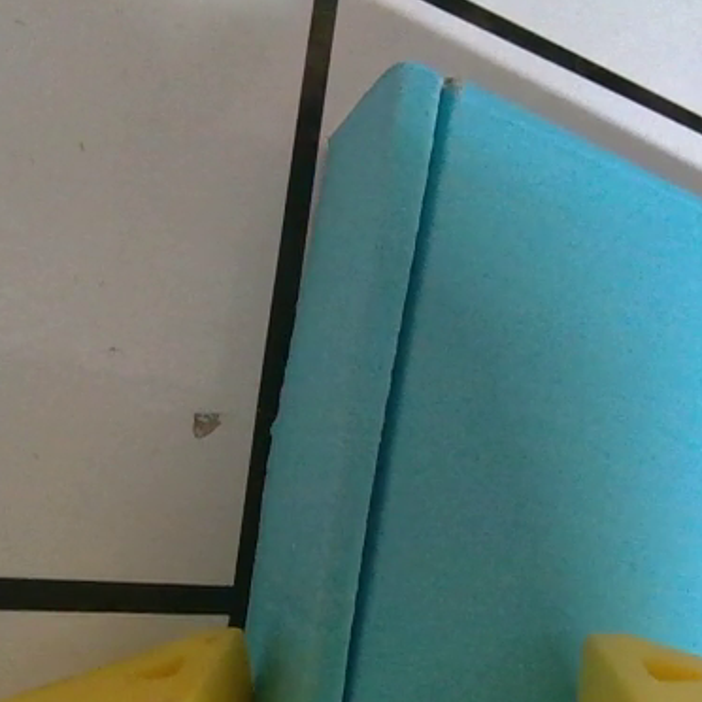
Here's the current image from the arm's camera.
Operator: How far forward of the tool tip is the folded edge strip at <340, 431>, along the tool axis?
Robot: Around 0.3 in forward.
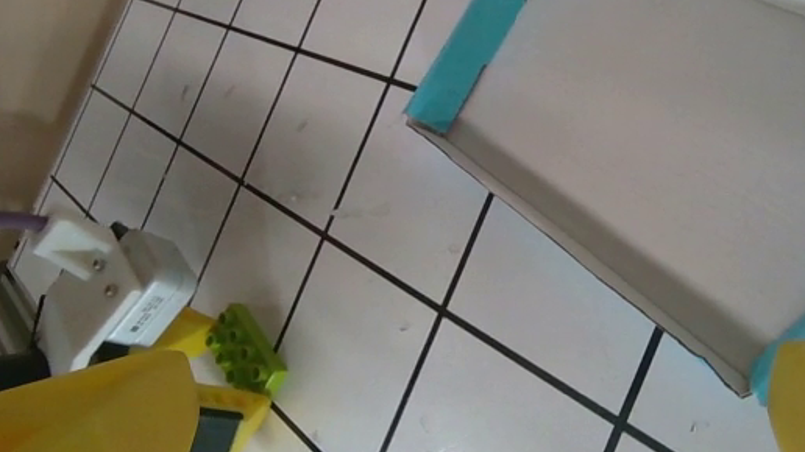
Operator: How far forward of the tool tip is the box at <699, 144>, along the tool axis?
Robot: Around 6.3 in forward.
